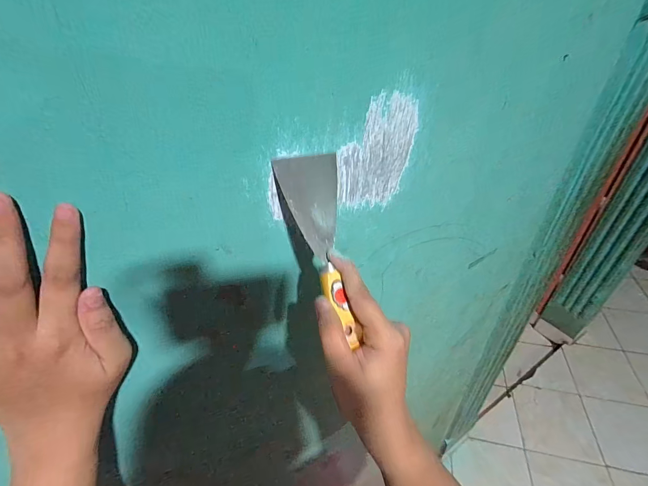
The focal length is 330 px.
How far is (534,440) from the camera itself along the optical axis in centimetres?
134.6

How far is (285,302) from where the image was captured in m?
0.350

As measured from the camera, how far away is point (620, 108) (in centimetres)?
51.3

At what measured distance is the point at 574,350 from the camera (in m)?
1.601

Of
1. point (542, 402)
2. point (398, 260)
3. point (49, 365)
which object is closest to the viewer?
point (49, 365)

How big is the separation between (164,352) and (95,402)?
7.6cm

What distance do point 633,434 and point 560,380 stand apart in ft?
1.018

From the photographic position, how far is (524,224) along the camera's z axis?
0.595m

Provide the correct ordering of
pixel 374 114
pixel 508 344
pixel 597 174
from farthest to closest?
pixel 508 344
pixel 597 174
pixel 374 114

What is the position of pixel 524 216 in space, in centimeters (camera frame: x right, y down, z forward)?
(35.3, -4.6, 58.0)

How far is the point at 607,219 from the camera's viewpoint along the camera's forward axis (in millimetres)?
1377

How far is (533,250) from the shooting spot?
66.5 centimetres

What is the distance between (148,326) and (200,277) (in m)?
0.056

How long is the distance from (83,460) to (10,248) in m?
0.156

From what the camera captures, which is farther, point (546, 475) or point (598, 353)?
point (598, 353)

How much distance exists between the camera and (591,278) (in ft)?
4.930

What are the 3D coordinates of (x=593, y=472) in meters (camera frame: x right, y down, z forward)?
(1.011, 0.860, 1.235)

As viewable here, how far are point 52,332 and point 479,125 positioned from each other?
0.429 metres

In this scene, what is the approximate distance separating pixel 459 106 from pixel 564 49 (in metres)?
0.168

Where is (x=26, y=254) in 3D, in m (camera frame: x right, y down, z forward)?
(-0.168, 0.007, 0.186)

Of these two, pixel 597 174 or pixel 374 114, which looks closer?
pixel 374 114

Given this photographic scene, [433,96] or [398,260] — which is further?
[398,260]

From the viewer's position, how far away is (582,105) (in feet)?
1.571
